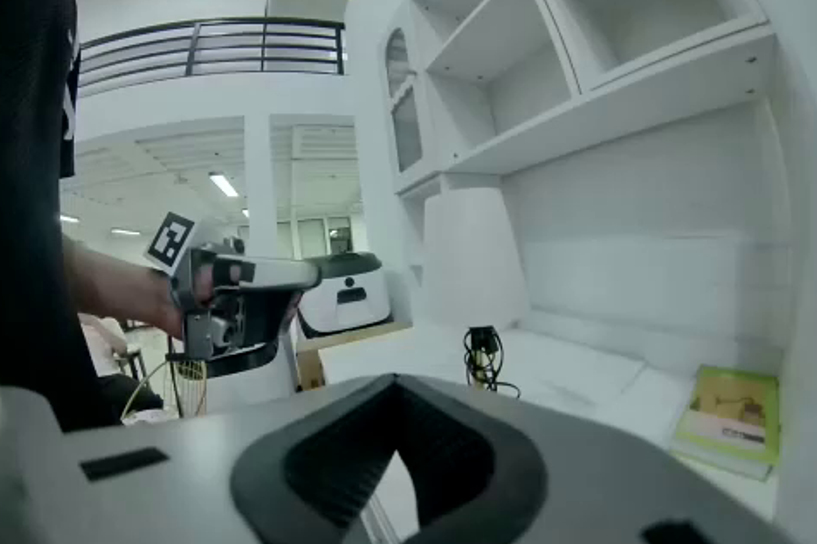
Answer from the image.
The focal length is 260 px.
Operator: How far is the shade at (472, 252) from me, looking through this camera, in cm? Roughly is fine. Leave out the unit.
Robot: 32
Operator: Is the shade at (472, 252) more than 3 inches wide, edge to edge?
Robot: Yep.
